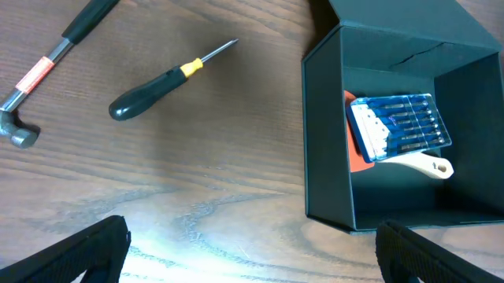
> Which has fewer pixel columns between it and the image's left edge: the screwdriver at (135, 101) or the hammer at (24, 137)?
a. the hammer b. the screwdriver
a.
> Is the hammer at (24, 137) closer to the image's right edge than to its left edge?
a. yes b. no
b.
